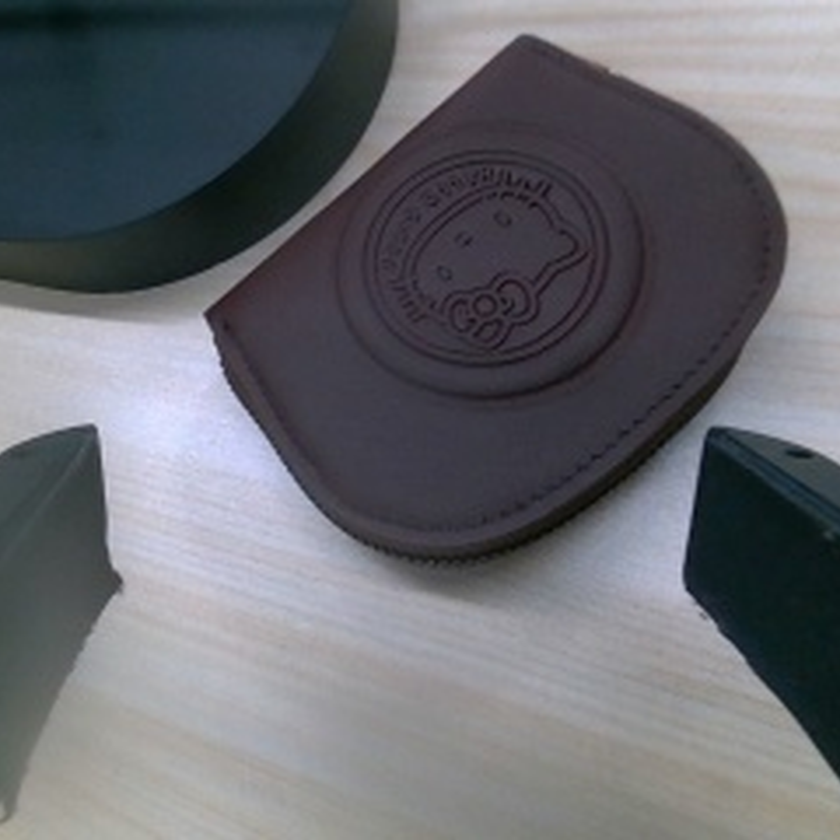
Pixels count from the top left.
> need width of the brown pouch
approx. 0.106m
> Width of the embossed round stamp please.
approx. 0.058m
